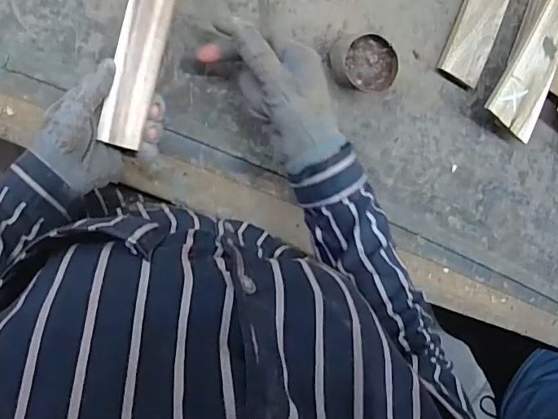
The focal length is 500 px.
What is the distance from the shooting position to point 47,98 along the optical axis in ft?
1.434

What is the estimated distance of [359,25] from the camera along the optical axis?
48.1 cm

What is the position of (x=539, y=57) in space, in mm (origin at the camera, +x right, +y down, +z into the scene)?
(296, -151, 476)

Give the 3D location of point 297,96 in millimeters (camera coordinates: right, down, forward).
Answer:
(16, -83, 371)

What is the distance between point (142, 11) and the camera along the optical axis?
0.367 meters

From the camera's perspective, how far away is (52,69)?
1.409 ft

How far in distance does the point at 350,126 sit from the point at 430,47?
0.416 ft

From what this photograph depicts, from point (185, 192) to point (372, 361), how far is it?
0.306 meters

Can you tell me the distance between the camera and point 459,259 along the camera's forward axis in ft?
1.895

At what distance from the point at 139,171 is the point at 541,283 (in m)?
0.544

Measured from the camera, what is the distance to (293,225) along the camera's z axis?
0.533 meters

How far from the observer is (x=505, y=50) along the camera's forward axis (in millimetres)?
516

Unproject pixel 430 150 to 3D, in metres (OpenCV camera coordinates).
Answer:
(0.170, -0.060, 0.534)

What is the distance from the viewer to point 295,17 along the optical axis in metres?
0.468

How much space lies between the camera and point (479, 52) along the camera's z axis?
0.497m
